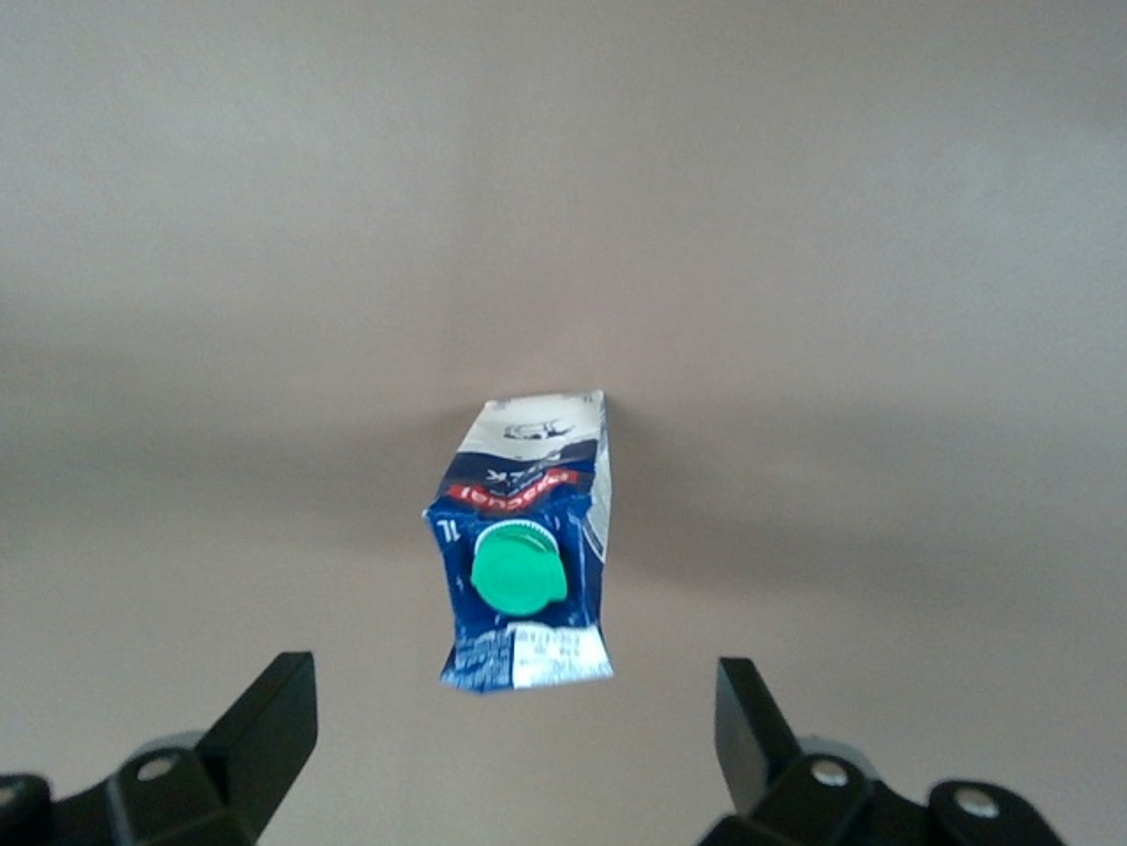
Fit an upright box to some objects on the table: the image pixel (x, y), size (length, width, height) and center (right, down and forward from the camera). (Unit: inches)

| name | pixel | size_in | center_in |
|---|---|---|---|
| blue milk carton | [518, 519] | [2.9, 2.7, 7.8] | [-0.4, 1.5, 13.4] |

